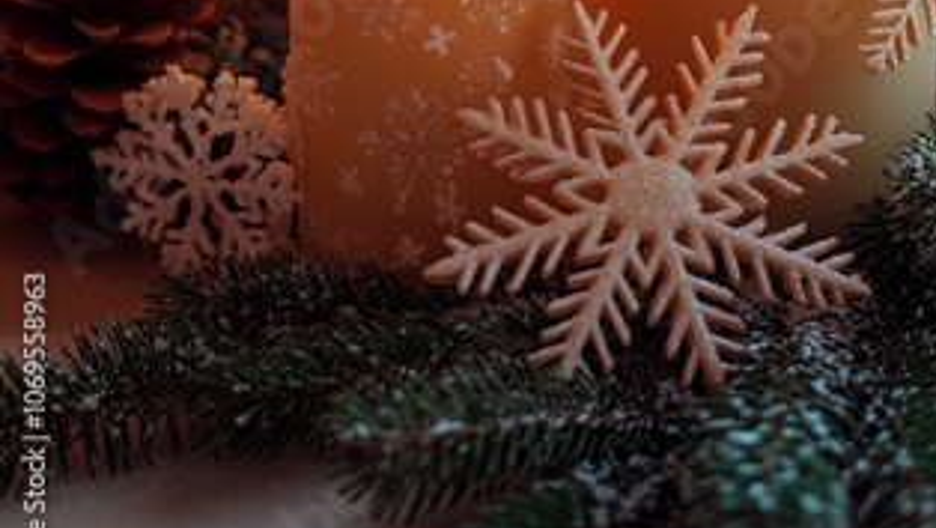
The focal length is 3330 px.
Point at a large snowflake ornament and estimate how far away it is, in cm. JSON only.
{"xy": [651, 201], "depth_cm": 61.1}
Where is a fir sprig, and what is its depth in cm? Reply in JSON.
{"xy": [475, 434], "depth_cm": 57.8}
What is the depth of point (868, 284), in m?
0.632
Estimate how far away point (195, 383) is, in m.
0.606
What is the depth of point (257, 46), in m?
0.711
